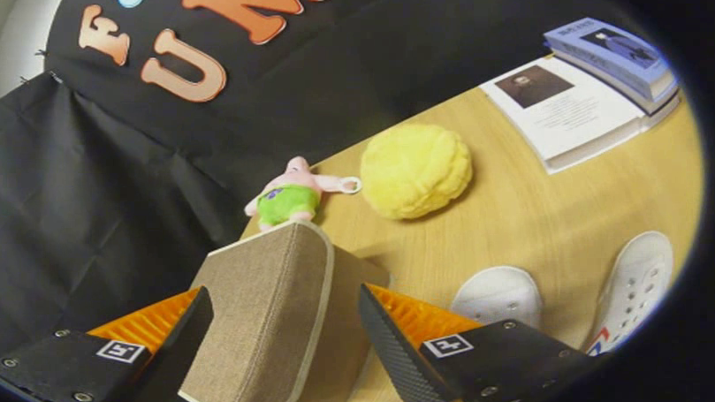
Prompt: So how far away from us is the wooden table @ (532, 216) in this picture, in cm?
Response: 27.9 centimetres

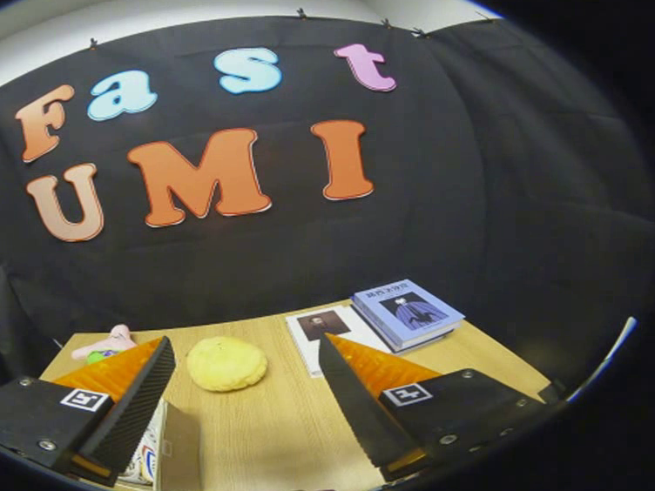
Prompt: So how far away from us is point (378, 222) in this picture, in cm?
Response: 91.2 centimetres

